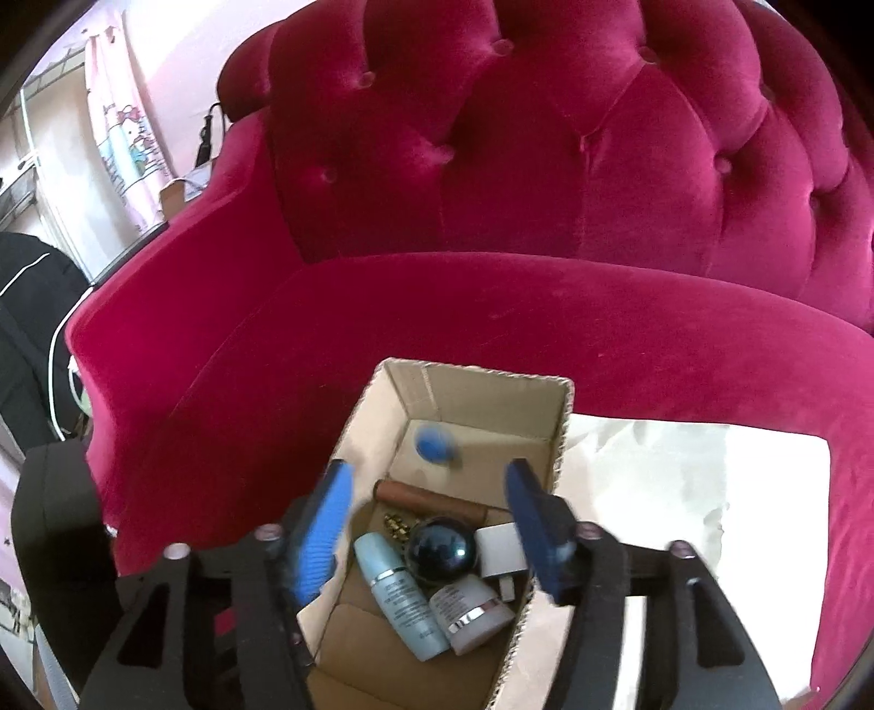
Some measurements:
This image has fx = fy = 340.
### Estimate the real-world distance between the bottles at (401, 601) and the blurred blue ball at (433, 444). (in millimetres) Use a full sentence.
The segment joining the bottles at (401, 601) and the blurred blue ball at (433, 444) has a length of 109 mm.

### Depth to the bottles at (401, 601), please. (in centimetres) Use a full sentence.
The range from the camera to the bottles at (401, 601) is 15.4 cm.

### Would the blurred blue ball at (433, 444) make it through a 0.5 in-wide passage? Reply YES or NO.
NO

